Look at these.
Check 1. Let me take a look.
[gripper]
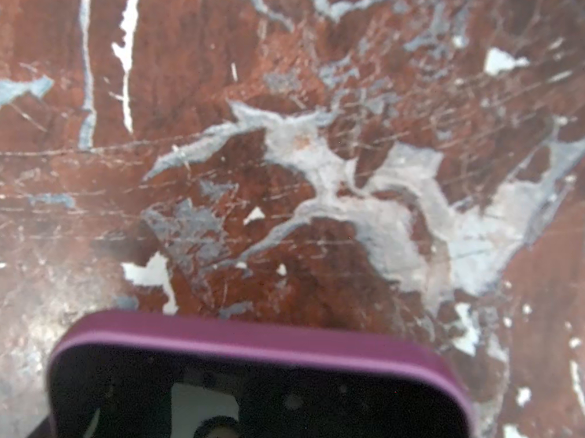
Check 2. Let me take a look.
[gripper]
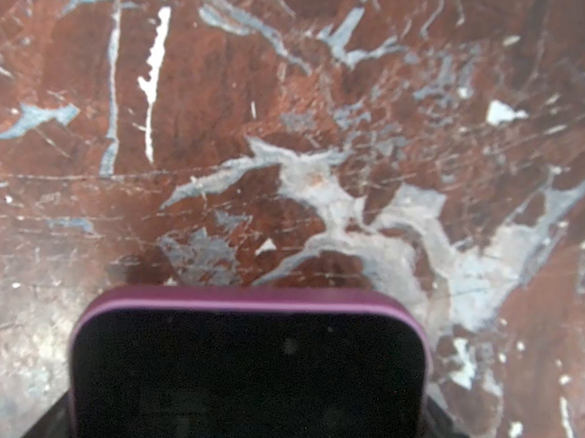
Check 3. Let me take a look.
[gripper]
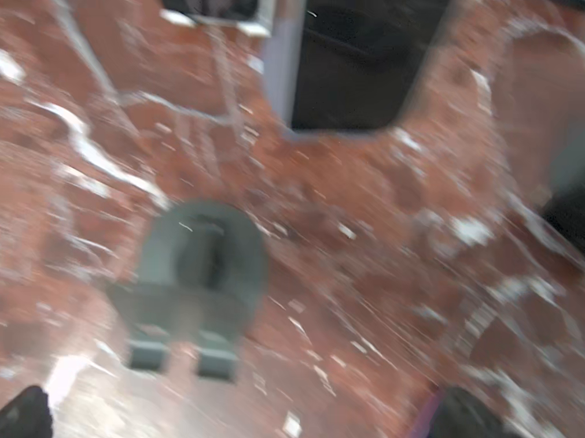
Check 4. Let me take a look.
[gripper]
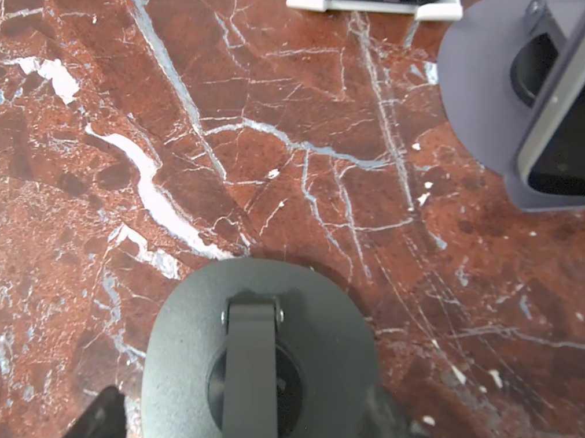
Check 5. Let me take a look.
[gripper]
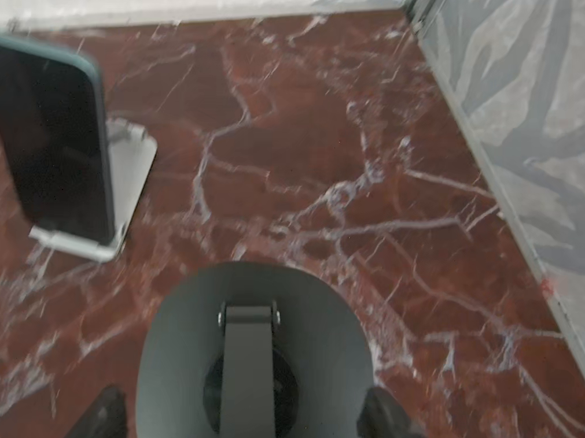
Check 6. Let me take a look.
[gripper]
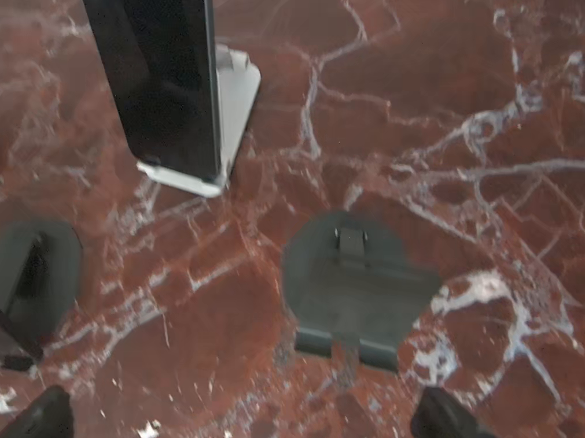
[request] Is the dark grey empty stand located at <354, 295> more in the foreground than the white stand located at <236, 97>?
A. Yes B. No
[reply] A
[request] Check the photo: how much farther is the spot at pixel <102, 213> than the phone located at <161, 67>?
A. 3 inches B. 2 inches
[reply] A
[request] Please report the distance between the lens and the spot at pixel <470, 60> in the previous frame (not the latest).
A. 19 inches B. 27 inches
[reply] A
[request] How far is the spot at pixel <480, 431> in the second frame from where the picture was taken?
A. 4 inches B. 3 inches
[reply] A
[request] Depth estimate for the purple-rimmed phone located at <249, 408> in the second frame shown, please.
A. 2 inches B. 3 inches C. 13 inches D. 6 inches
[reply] B
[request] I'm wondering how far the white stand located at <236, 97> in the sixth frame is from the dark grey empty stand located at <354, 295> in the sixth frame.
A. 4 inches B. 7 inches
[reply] B
